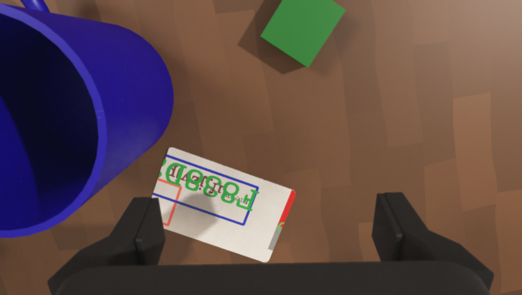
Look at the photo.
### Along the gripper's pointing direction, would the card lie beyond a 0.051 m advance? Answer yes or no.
yes

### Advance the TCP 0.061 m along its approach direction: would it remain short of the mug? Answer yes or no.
yes

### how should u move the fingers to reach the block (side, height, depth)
0.020 m right, 0.051 m up, 0.100 m forward

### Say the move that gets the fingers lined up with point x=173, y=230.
0.060 m left, 0.076 m down

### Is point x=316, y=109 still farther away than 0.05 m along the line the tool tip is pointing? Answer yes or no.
yes

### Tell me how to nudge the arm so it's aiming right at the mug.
0.121 m left, 0.000 m up

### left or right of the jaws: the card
left

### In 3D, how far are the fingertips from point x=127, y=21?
around 0.152 m

